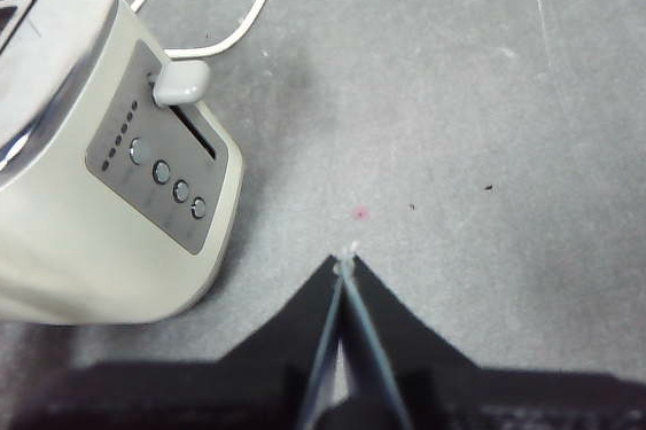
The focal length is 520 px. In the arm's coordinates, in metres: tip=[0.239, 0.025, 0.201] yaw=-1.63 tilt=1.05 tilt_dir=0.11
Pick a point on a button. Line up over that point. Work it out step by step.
Button: at (162, 172)
Where the gripper would land: (443, 421)
Error right in the image: about -0.131 m
Error up in the image: about 0.109 m
Image right, in the arm's axes = (cos(yaw), sin(yaw)) = (cos(-1.63), sin(-1.63)) = (-0.059, -0.998)
Image up, in the arm's axes = (-sin(yaw), cos(yaw)) = (0.998, -0.059)
Move = error right * image right + error up * image up = -0.131 * (-0.059, -0.998) + 0.109 * (0.998, -0.059) = (0.117, 0.124) m
Goal = tip + move = (0.239, 0.025) + (0.117, 0.124) = (0.356, 0.149) m
Distance to move = sqrt(0.117^2 + 0.124^2) = 0.170 m
Lined up before the move (within 0.02 m)? 0.170 >= 0.02, so no
